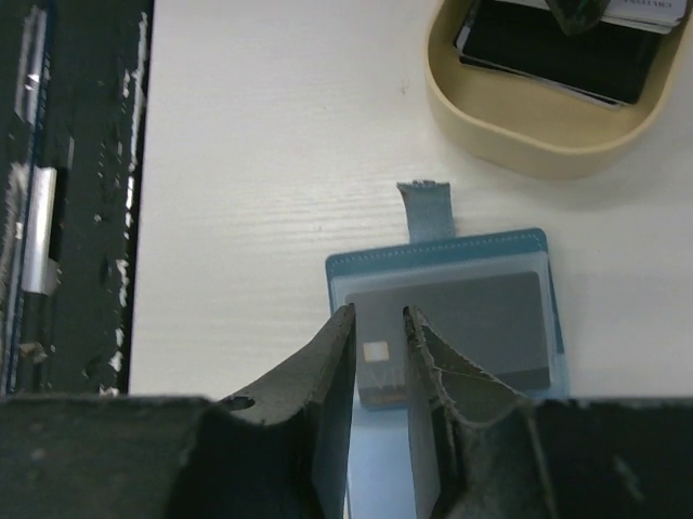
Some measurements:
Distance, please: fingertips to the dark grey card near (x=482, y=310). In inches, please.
About 2.8 inches.

